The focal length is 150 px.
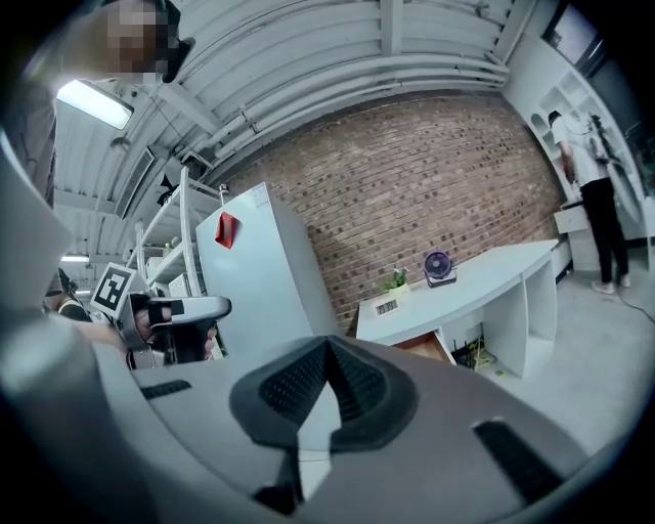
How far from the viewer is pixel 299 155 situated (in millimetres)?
1262

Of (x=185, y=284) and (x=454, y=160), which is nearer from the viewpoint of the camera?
(x=185, y=284)

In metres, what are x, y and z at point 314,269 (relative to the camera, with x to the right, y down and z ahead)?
(-0.090, 0.058, 1.003)

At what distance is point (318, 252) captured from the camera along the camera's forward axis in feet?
3.959

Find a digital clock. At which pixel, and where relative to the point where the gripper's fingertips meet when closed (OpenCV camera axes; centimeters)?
(386, 307), offset (28.1, 16.9, 58.3)

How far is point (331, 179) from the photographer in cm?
119.5

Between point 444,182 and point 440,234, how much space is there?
0.449 m

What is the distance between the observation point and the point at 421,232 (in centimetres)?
105.1

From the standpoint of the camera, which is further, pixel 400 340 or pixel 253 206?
pixel 253 206

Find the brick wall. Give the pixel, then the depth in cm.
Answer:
(409, 195), 106.9 cm

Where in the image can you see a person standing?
(588, 174)

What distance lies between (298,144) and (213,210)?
981 millimetres

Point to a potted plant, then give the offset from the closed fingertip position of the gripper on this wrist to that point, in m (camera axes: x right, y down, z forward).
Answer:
[397,278], offset (0.408, 0.052, 0.742)

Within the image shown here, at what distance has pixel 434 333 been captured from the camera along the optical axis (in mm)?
562

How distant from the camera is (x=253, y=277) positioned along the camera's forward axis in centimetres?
62.6

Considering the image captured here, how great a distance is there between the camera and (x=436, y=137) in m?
1.004

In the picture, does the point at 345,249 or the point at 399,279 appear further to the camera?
the point at 345,249

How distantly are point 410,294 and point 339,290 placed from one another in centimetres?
52.4

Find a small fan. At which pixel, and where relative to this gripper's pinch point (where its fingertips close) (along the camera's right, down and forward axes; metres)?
[438, 266], offset (0.605, -0.021, 0.631)

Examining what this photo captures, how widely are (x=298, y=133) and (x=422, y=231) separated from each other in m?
1.473

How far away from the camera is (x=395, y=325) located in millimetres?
566

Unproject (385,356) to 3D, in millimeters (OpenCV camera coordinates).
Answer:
(31, 52, 73)
